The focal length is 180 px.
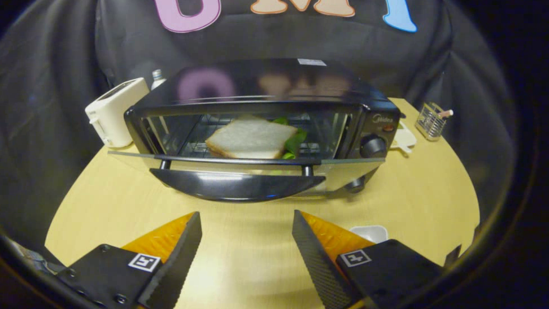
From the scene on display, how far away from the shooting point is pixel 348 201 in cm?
30.1

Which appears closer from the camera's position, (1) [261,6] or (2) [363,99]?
(2) [363,99]

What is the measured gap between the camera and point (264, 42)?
1.647ft

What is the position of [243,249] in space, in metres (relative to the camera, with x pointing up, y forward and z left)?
(-0.162, 0.238, 0.040)

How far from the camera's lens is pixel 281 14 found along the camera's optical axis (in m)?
0.420

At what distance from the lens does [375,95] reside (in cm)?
19.2

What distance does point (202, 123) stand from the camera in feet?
1.238

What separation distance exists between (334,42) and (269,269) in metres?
0.696

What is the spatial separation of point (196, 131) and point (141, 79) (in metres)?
0.351

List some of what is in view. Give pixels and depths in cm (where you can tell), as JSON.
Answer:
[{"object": "food", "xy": [250, 138], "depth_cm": 25.8}, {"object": "toaster oven", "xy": [266, 102], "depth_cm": 17.2}, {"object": "small white dish", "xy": [372, 233], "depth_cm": 21.7}, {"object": "small bottle", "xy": [157, 77], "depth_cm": 38.1}, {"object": "pale slot toaster", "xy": [114, 111], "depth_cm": 34.7}, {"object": "small wire holder", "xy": [431, 121]}]

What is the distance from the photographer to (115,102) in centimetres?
34.1

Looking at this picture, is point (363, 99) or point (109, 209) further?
point (109, 209)

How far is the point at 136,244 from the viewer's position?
2.91 inches

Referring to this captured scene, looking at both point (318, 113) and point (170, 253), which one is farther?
point (318, 113)

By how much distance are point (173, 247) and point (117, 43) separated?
3.048 ft

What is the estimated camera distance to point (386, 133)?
7.43 inches

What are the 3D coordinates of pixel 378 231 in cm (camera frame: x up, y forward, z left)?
(-12.5, 21.0, -15.2)

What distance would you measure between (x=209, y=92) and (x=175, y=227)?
16.9 centimetres
